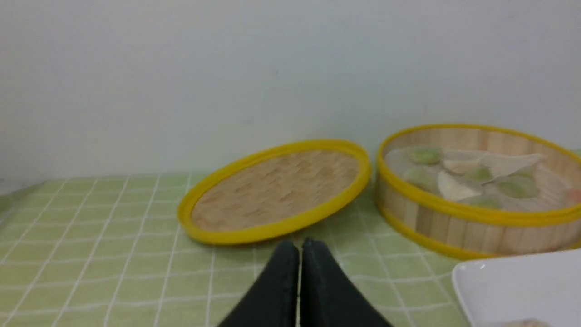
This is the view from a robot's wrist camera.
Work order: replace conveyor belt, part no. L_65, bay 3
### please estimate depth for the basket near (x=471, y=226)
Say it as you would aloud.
forty-four centimetres

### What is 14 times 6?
14 times 6 is 84.

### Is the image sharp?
No, it looks soft and somewhat blurry.

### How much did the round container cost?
The photo can't show what it cost.

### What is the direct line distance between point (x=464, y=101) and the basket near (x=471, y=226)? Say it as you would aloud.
twenty-eight centimetres

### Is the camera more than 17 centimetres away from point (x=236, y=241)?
yes

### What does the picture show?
A dark gripper reaches over a green tiled surface with a yellow-rimmed round lid, a round container holding pale green and whitish pieces, and a white object at the right edge.

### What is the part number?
The part number is L_65.

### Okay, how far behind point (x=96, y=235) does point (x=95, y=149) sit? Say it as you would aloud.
twelve centimetres

